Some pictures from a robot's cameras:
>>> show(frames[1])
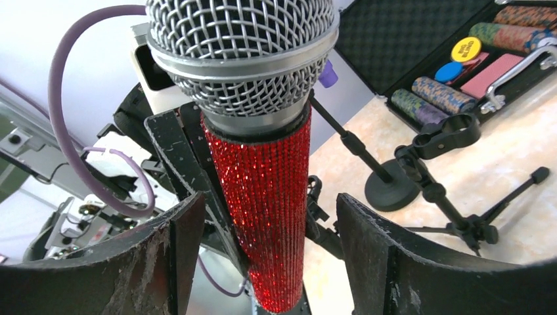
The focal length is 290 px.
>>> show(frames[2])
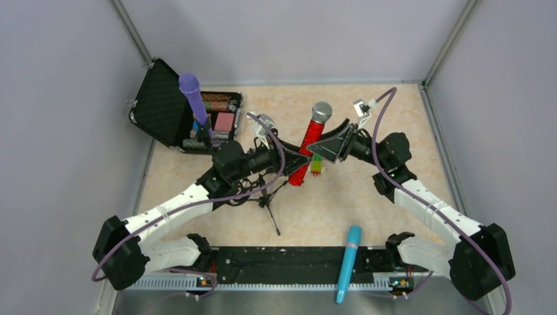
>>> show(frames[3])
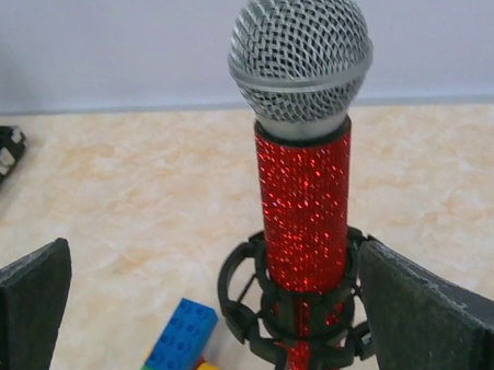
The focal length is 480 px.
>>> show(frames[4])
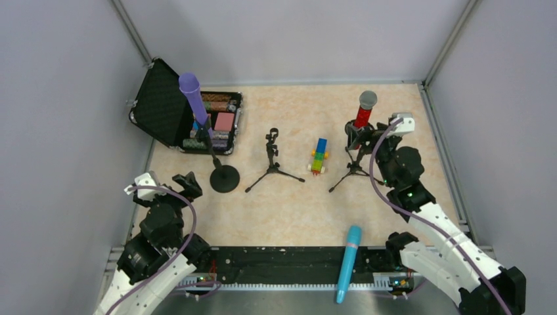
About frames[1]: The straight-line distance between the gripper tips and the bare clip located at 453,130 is 20.5 centimeters.
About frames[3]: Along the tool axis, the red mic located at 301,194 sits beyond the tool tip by 4.0 centimeters.
